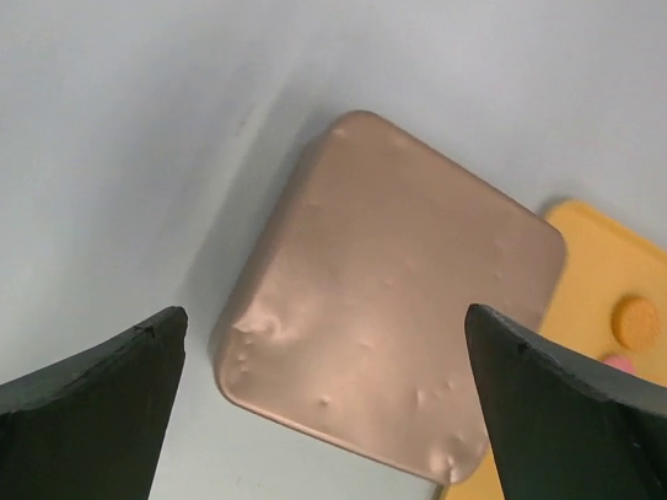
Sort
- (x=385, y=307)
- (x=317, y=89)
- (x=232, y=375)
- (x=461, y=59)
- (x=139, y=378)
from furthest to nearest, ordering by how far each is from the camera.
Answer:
(x=461, y=59)
(x=317, y=89)
(x=385, y=307)
(x=232, y=375)
(x=139, y=378)

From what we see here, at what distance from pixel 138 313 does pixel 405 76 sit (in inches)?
9.94

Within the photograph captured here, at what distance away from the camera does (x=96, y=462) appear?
3.57 inches

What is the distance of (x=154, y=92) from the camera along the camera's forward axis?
30.5 cm

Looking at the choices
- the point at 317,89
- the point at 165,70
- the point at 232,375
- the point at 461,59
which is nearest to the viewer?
the point at 232,375

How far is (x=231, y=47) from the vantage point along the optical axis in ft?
1.05

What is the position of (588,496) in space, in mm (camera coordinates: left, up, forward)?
(-43, -42, 80)

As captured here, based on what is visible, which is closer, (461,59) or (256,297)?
(256,297)

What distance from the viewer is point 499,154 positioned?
15.17 inches

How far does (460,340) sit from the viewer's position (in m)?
0.30

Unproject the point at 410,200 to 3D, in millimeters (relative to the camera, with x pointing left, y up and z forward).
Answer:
(-46, 29, 285)

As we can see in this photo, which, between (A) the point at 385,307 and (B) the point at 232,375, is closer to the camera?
(B) the point at 232,375

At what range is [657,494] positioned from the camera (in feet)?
0.21

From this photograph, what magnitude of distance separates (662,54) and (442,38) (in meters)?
0.23

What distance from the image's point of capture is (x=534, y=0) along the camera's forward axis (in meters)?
0.40

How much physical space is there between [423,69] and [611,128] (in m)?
0.19

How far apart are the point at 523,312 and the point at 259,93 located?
0.23 metres

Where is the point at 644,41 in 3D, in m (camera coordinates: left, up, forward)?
(-0.278, 0.187, 0.431)

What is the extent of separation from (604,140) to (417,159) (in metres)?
0.23

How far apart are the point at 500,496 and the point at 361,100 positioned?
333mm

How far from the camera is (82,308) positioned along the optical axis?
0.960 feet

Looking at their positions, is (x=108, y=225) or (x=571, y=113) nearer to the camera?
(x=108, y=225)

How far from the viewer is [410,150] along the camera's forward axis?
0.935 feet
